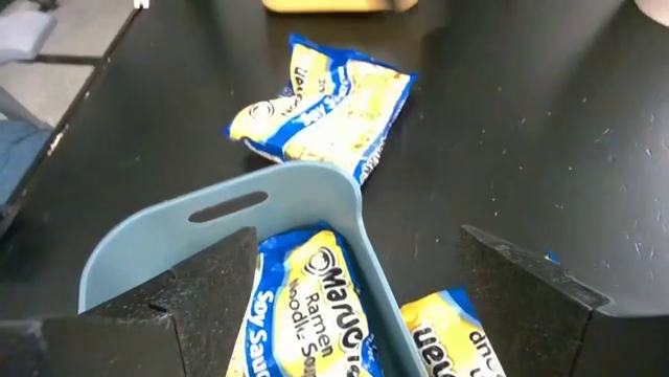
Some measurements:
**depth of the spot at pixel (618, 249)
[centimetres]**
23 centimetres

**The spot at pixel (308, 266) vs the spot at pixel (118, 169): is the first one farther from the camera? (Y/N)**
N

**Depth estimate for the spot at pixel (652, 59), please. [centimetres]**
31 centimetres

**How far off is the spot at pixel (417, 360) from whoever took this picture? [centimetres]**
16 centimetres

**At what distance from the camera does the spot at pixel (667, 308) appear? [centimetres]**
21 centimetres

